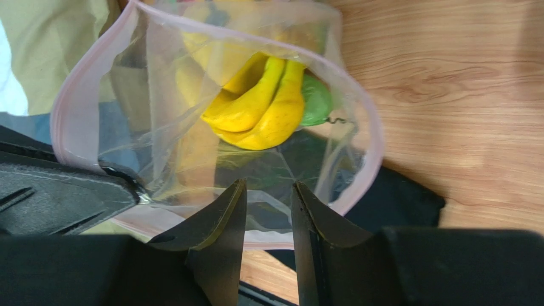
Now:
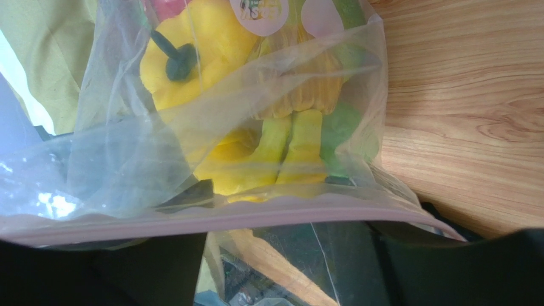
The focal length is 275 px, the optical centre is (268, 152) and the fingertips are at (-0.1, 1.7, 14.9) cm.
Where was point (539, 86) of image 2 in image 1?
[423, 66]
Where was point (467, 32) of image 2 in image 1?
[384, 35]
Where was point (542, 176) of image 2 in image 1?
[430, 124]
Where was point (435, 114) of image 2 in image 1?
[369, 88]
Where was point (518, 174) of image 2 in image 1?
[417, 124]
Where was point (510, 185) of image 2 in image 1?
[414, 133]
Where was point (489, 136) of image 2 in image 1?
[400, 100]
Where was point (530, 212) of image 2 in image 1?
[426, 151]
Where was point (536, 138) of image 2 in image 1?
[425, 98]
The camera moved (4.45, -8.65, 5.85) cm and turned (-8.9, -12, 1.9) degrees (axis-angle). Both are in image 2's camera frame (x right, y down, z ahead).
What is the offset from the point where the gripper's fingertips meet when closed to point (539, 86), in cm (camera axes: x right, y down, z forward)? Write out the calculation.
Match in image 1: (423, 66)
Lens distortion: small
Without the rotation = (423, 66) rotated by (8.9, 12, -1.9) degrees = (522, -11)
Disparity in y = -11 - 86 = -97 px
Pixels from centre = -11 - 152 = -163 px
Depth = (focal length * move down - pixels from centre * move ahead) / disparity = (275 * (-8.65) - (-163) * 5.85) / (-97) = (-2378.75 - (-953.55)) / (-97) = -1425.2 / (-97) = 14.7 cm
Right of the camera: about 14.7 cm
Down from the camera: about -3.5 cm
From the fingertips = (right, down, depth) - fingertips = (14.7, -3.5, 14.7) - (-0.1, 1.7, 14.9) = (14.8, -5.2, -0.2) cm
Would the fingertips close on that exact spot? no
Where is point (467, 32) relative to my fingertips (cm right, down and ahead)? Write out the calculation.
Match in image 1: (384, 35)
Lens distortion: small
Without the rotation = (384, 35) rotated by (8.9, 12, -1.9) degrees = (469, -45)
Disparity in y = -45 - 32 = -77 px
Pixels from centre = -45 - 152 = -197 px
Depth = (focal length * move down - pixels from centre * move ahead) / disparity = (275 * (-8.65) - (-197) * 5.85) / (-77) = (-2378.75 - (-1152.45)) / (-77) = -1226.3 / (-77) = 15.9 cm
Right of the camera: about 11.7 cm
Down from the camera: about -7.0 cm
From the fingertips = (right, down, depth) - fingertips = (11.7, -7.0, 15.9) - (-0.1, 1.7, 14.9) = (11.8, -8.7, 1.0) cm
Would the fingertips close on that exact spot? no
